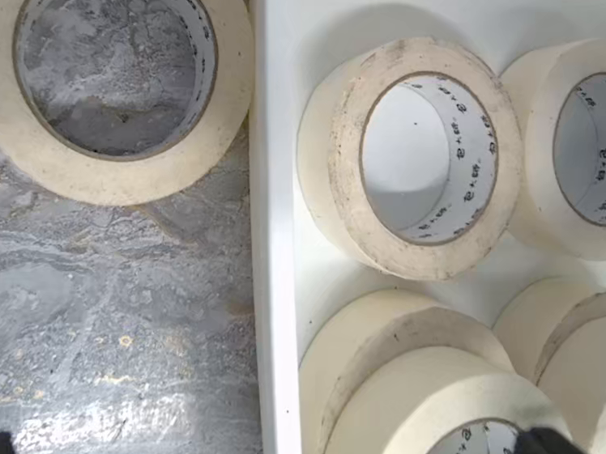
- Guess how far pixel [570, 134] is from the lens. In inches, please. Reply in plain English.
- Depth: 12.7 inches.
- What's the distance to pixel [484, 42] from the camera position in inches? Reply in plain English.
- Pixel [484, 42] sits about 12.4 inches away.
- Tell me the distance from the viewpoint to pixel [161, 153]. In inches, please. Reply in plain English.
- Pixel [161, 153] sits about 8.6 inches away.
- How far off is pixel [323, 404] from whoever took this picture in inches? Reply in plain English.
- 10.2 inches, roughly.
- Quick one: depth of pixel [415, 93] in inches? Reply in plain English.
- 11.9 inches.
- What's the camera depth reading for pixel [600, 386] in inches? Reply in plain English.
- It's roughly 11.1 inches from the lens.
